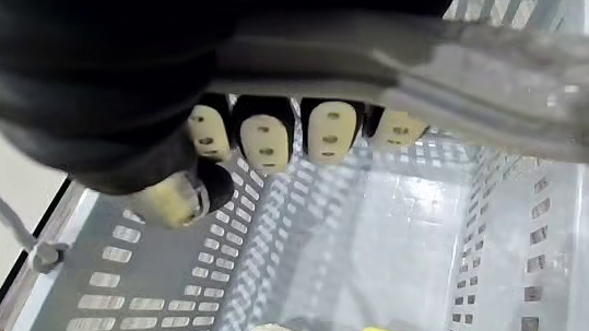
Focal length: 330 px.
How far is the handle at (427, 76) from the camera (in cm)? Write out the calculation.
Physical size: about 1.9 cm
Edge pixels: (422, 120), (435, 18)
Size in the image = sqrt((435 - 422)^2 + (120 - 18)^2) = 103 px
Depth = focal length * physical size / size in the image = 330 * 1.9 / 103 = 6.1 cm
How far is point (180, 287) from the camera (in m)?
0.29
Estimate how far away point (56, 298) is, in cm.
18.8
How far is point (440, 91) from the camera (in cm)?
6.0
